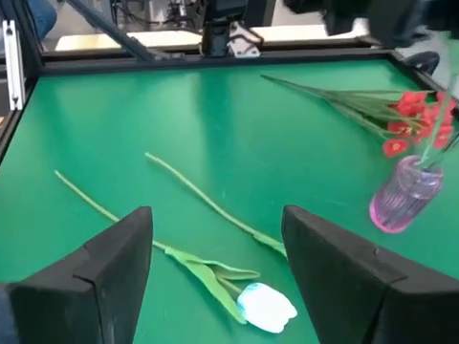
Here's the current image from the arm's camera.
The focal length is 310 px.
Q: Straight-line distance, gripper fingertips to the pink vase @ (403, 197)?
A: 31.4 cm away.
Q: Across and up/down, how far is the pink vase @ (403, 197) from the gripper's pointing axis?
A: It's 22.1 cm right and 8.9 cm down.
